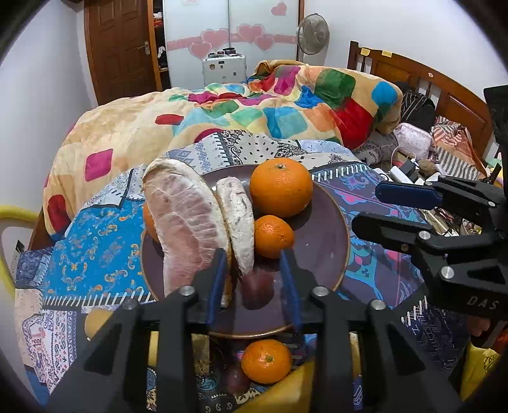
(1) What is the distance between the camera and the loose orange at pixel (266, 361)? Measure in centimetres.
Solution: about 9 cm
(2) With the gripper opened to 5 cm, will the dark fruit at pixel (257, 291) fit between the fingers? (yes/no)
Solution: yes
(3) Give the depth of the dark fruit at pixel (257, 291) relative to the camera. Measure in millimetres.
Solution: about 131 mm
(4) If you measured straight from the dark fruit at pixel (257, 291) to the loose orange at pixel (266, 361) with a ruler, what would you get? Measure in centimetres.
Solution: about 5 cm
